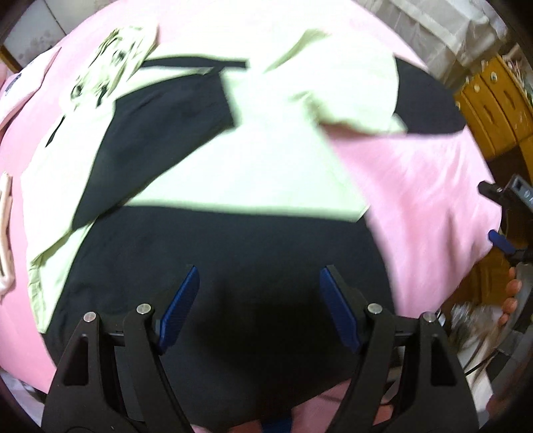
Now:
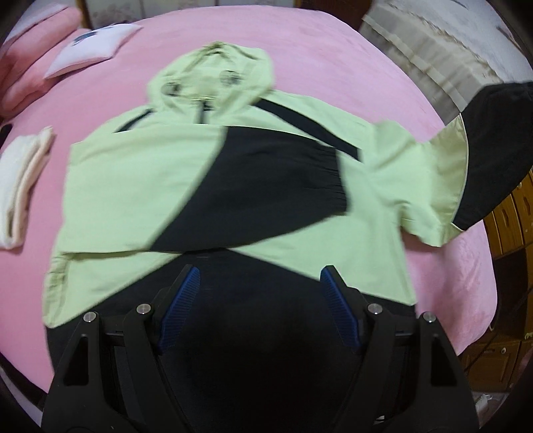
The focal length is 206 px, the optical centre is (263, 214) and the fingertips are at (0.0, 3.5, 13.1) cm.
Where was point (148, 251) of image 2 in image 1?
[74, 230]
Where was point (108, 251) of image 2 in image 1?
[53, 243]
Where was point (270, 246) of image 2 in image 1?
[158, 186]
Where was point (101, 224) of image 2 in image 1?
[46, 225]
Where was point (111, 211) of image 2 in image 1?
[50, 210]
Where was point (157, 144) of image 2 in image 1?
[70, 139]
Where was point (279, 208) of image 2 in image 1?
[164, 145]
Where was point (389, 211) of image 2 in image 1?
[295, 106]
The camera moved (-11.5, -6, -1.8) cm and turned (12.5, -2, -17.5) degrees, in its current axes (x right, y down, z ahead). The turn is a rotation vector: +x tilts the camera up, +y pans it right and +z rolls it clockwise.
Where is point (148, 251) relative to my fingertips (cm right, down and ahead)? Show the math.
In image 1: (74, 230)
Lens distortion: too large to triangulate
Estimated depth ≈ 22.5 cm
Right of the camera ≈ -14.4 cm
Down from the camera ≈ 4.6 cm
From the fingertips = (right, down, depth) − fingertips = (-14.4, 4.6, 22.5) − (0.0, 3.5, 13.1) = (-14.4, 1.1, 9.4) cm
Between the fingers? no
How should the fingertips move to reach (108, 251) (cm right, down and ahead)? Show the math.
In image 1: (53, 243)
Lens distortion: too large to triangulate
Estimated depth ≈ 21.0 cm
Right of the camera ≈ -20.2 cm
Down from the camera ≈ 4.9 cm
From the fingertips = (right, down, depth) − fingertips = (-20.2, 4.9, 21.0) − (0.0, 3.5, 13.1) = (-20.2, 1.4, 7.9) cm
Between the fingers? no
